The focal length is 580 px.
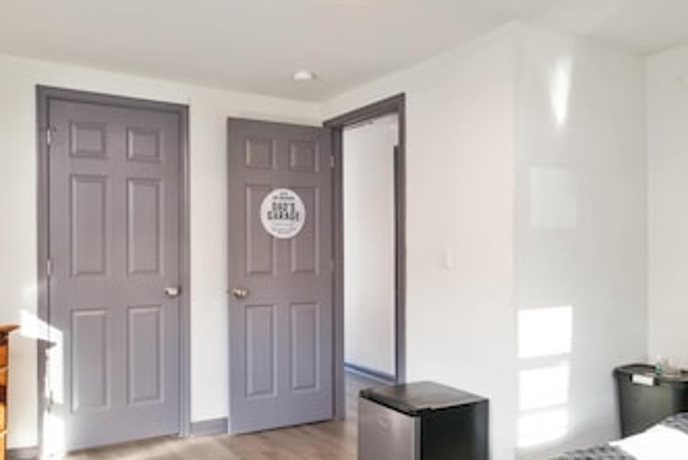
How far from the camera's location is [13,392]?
3106mm

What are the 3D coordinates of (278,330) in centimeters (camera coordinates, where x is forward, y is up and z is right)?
(391, -70, -46)

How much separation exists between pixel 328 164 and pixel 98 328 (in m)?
1.92

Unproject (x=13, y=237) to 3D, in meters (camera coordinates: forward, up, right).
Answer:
(3.16, -0.05, -1.88)

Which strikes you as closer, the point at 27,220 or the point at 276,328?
the point at 27,220

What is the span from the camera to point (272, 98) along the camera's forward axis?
412cm

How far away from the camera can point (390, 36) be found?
302 centimetres

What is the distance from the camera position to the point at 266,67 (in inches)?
136

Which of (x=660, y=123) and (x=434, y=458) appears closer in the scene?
(x=434, y=458)

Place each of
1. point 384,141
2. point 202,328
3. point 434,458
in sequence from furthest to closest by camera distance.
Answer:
point 384,141
point 202,328
point 434,458

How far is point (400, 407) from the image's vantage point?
2704mm

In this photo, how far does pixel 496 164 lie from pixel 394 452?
1490mm

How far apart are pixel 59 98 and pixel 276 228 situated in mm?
1555

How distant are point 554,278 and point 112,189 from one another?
2.57 metres

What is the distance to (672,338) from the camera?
3.27 metres

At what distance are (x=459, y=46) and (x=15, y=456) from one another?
131 inches

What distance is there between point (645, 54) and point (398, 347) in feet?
7.21

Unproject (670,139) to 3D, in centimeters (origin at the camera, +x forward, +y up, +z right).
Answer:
(335, 49, 180)

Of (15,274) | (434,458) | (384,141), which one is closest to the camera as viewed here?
(434,458)

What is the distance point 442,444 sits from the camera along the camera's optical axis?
270cm

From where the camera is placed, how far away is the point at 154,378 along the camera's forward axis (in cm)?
356

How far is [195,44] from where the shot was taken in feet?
10.1

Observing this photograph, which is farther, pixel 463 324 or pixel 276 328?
pixel 276 328
